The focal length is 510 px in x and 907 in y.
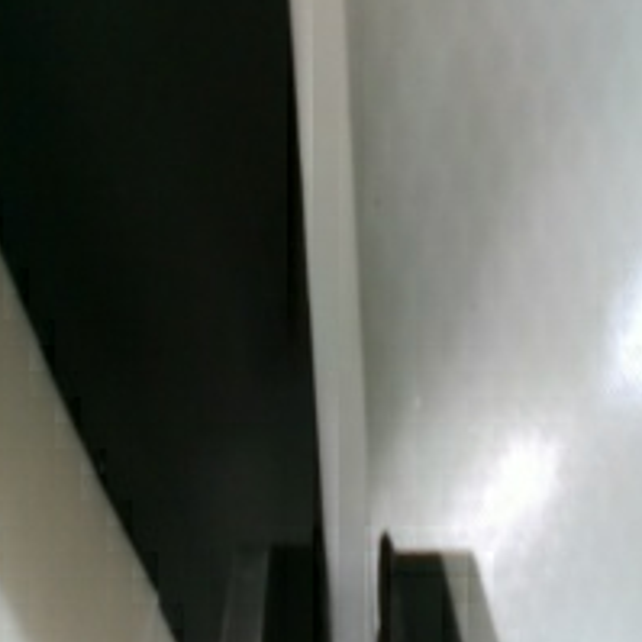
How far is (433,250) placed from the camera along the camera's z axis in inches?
3.93

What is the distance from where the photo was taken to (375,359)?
0.336 feet

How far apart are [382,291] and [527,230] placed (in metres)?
0.029

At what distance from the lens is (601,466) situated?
108 millimetres

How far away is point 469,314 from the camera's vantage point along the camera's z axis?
10.2 cm

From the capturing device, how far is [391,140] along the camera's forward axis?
3.79 inches

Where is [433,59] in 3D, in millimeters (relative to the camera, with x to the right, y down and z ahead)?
(21, -27, 94)

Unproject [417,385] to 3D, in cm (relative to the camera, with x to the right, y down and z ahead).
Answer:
(2.0, 0.7, 10.4)

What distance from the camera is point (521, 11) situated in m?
0.094

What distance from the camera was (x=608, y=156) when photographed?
9.9cm

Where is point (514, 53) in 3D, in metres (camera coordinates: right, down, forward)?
(0.036, -0.028, 0.095)

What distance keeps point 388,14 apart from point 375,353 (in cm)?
3.6

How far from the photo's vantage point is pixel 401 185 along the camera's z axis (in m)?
0.098

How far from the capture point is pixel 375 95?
9.5 centimetres

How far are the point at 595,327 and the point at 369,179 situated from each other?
0.049 metres

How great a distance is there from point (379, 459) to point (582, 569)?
4.7 centimetres
